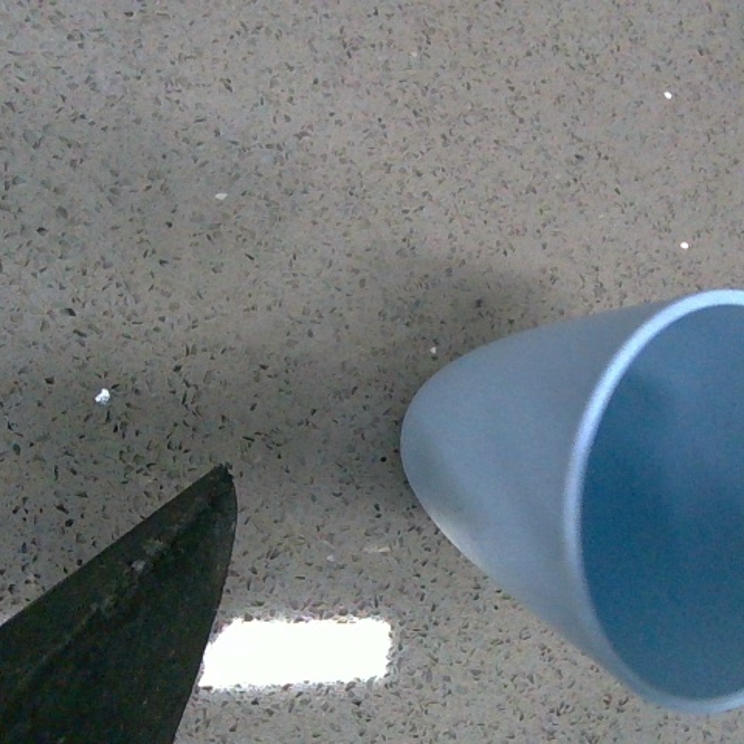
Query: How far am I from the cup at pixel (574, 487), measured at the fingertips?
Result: 14 millimetres.
